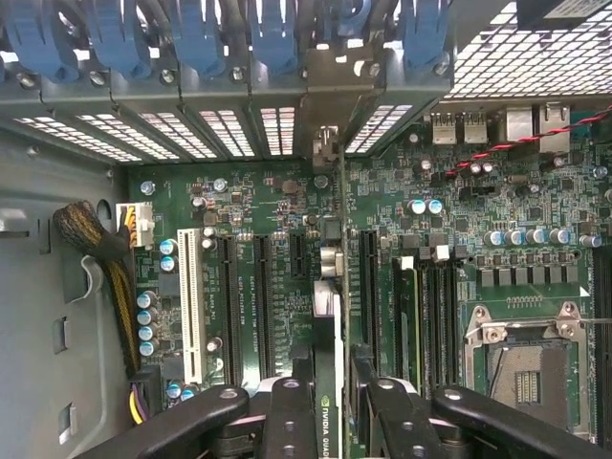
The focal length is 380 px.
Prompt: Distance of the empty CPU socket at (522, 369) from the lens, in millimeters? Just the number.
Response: 225

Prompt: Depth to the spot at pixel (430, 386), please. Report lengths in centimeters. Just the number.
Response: 22.1

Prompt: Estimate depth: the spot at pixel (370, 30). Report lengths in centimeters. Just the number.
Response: 10.7

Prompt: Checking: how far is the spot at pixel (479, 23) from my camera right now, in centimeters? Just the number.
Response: 11.1

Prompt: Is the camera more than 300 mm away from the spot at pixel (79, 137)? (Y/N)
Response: N.

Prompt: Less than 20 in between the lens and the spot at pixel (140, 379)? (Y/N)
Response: Y.

